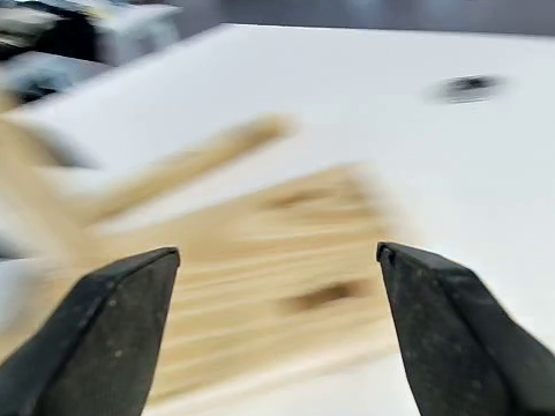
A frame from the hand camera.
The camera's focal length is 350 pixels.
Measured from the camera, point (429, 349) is 71 mm away.
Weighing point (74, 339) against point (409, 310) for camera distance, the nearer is point (74, 339).
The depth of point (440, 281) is 67 mm.
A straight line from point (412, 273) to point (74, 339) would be 68 mm long.
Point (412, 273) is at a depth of 79 mm.
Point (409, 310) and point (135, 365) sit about 63 mm from each other.
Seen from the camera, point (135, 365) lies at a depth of 76 mm.
